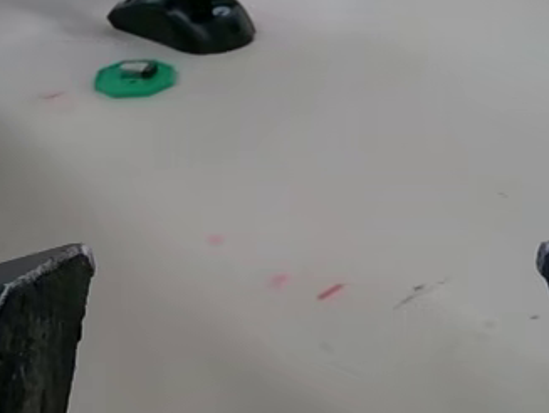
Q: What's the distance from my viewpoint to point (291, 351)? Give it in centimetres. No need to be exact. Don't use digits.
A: Twenty-one centimetres
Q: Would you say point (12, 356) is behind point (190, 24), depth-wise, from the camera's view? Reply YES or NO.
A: NO
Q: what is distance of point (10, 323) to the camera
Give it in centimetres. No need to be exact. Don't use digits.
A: Seven centimetres
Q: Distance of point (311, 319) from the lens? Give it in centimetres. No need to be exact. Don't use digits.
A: Twenty-two centimetres
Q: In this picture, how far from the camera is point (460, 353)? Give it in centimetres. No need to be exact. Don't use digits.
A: Twenty-one centimetres
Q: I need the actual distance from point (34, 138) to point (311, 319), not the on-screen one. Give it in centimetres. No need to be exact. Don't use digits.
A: Nineteen centimetres
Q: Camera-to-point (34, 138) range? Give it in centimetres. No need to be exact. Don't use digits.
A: Thirty-four centimetres
